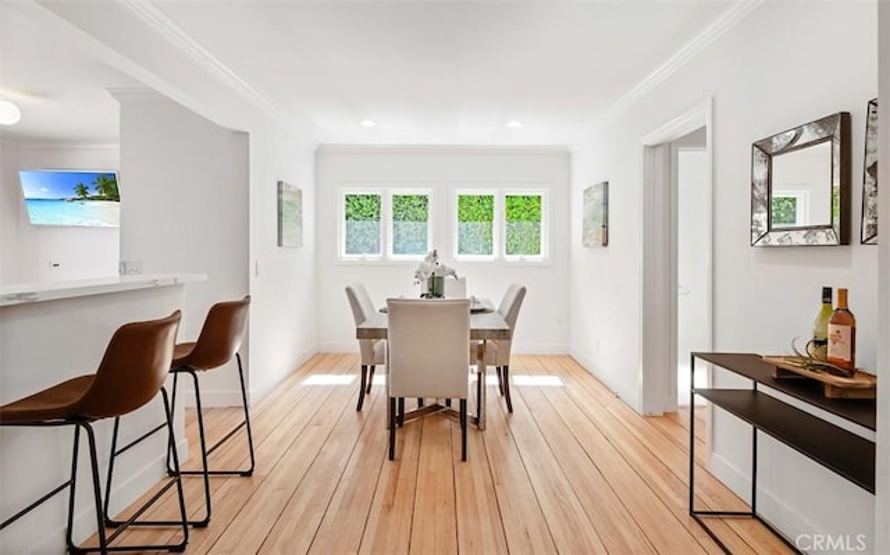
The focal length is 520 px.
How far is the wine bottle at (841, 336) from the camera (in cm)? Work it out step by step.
Opposite edges: (842, 287), (841, 369)
True size ≈ 28.3 cm
Apparent size = sqrt((842 - 841)^2 + (369 - 287)^2) = 82 px
Distance = focal length * true size / apparent size = 520 * 28.3 / 82 = 179.5 cm
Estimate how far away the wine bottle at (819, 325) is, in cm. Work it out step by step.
Opposite edges: (826, 286), (815, 360)
True size ≈ 27.9 cm
Apparent size = sqrt((826 - 815)^2 + (360 - 286)^2) = 75 px
Distance = focal length * true size / apparent size = 520 * 27.9 / 75 = 193.4 cm
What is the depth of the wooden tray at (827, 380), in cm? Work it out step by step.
Opposite edges: (762, 360), (876, 387)
True size ≈ 39.5 cm
Apparent size = sqrt((876 - 762)^2 + (387 - 360)^2) = 117 px
Distance = focal length * true size / apparent size = 520 * 39.5 / 117 = 175.6 cm
